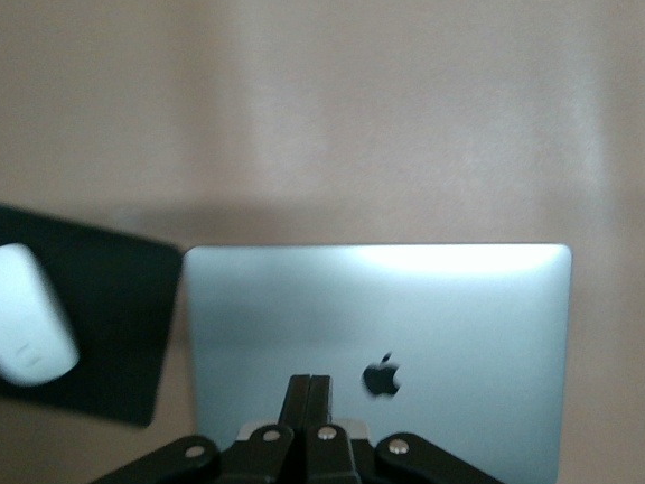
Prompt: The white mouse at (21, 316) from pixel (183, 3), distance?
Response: 266 millimetres

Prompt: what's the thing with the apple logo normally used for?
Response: computing, like work or browsing

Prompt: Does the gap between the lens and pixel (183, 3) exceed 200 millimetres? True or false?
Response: true

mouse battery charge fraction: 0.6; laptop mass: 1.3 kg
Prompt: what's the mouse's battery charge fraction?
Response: the mouse's battery charge fraction is 0.6.

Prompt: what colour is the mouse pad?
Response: black

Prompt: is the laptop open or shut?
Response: the laptop is shut.

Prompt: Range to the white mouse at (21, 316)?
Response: 338 millimetres

